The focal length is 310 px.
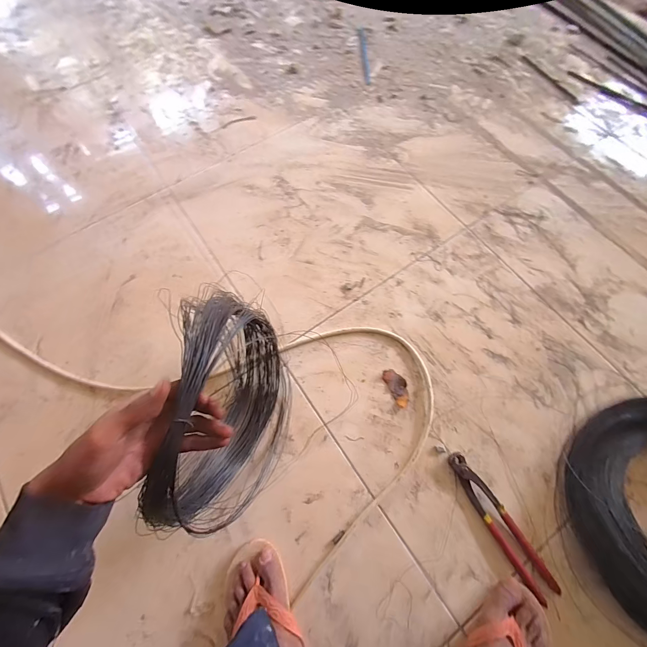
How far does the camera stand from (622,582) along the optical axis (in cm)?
42.8

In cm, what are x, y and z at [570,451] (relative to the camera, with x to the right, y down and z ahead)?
(39.9, 20.6, 50.0)

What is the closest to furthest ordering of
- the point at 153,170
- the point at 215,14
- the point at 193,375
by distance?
the point at 193,375 → the point at 153,170 → the point at 215,14

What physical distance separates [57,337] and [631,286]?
1121mm

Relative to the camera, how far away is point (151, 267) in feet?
2.160

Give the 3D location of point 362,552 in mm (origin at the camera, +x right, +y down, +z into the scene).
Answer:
(61, 354, 480)

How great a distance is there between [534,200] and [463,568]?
72.4 cm

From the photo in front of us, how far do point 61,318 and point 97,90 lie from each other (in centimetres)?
68.1

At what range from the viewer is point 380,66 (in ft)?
2.761

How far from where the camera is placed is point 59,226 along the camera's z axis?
70.1 centimetres

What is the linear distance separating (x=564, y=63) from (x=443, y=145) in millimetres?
419

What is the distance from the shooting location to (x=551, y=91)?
0.785m

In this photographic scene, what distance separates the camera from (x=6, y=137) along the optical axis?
797mm

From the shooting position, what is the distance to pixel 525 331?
59.1cm

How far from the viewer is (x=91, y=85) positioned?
0.860 meters

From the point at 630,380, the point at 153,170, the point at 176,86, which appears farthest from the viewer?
the point at 176,86

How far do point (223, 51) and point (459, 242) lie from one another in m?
0.862

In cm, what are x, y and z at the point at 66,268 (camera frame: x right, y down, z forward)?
(-55.6, -11.8, 67.0)

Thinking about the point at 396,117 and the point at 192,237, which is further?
the point at 396,117

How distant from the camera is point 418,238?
0.670 metres

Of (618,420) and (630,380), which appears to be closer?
(618,420)

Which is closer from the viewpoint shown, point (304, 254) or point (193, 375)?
point (193, 375)

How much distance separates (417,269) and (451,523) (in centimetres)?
45.6
